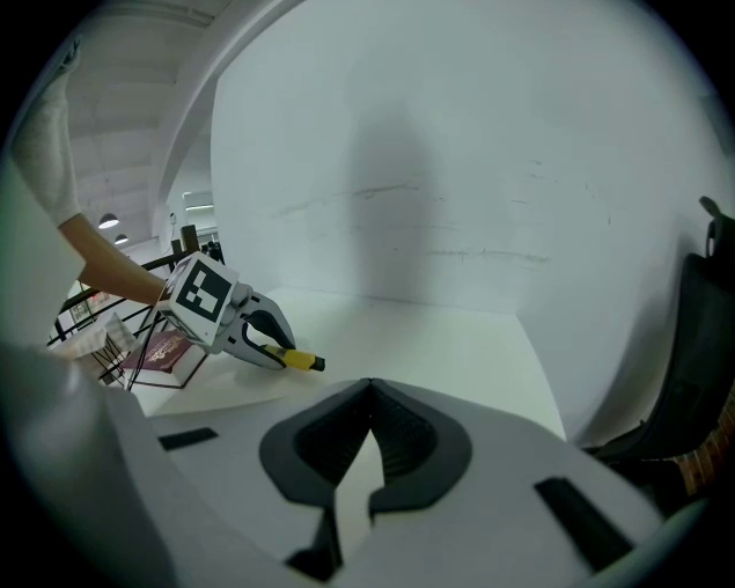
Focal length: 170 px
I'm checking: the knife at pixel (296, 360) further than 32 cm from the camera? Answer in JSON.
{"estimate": false}

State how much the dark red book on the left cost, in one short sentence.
I can't tell the book's price from the photo.

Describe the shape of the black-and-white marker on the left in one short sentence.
The marker is square.

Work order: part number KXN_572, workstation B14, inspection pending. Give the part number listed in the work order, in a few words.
Part number KXN_572

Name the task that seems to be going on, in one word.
Grasping

